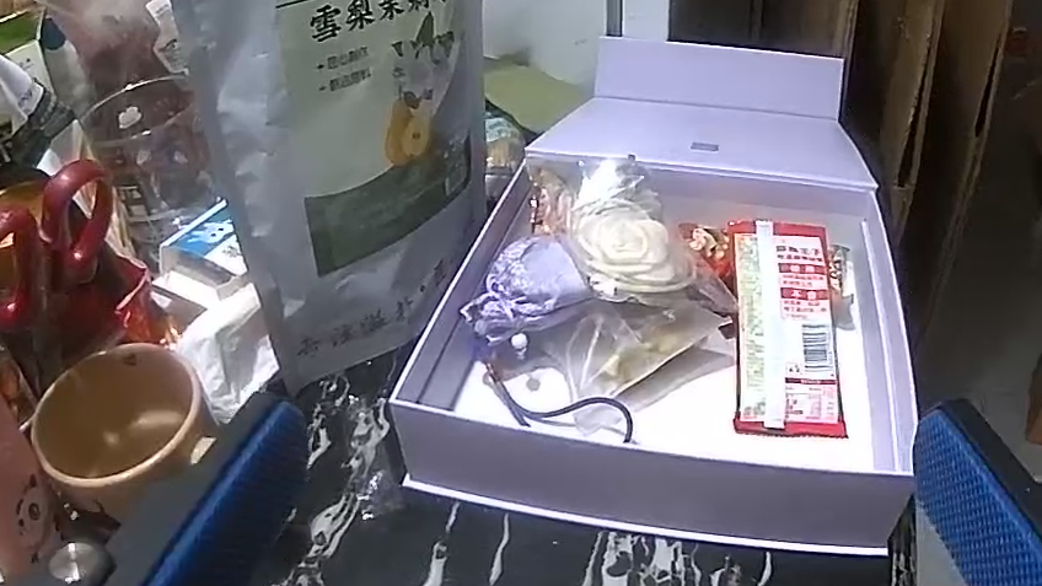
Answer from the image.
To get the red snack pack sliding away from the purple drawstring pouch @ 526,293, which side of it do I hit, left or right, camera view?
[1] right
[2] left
[2]
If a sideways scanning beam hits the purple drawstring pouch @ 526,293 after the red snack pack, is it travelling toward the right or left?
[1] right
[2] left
[2]
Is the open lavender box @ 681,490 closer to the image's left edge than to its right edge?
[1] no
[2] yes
[1]
